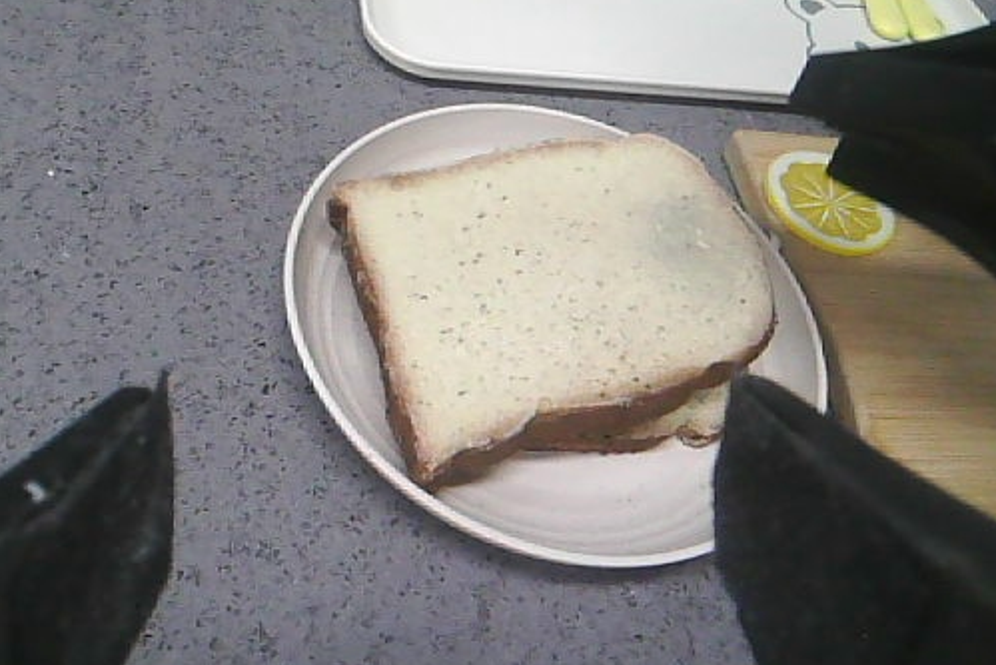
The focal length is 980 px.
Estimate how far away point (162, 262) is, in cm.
35.3
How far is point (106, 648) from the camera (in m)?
0.09
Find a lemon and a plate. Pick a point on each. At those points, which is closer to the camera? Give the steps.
Lemon: at (827, 214), depth ≈ 42.4 cm
Plate: at (561, 508), depth ≈ 31.9 cm
Comparison: 31.9 < 42.4
Answer: plate
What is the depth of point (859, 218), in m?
0.43
